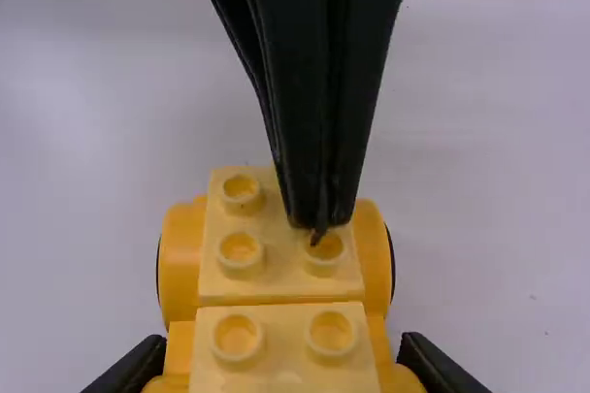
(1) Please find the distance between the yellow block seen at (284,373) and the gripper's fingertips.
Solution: 32 mm away.
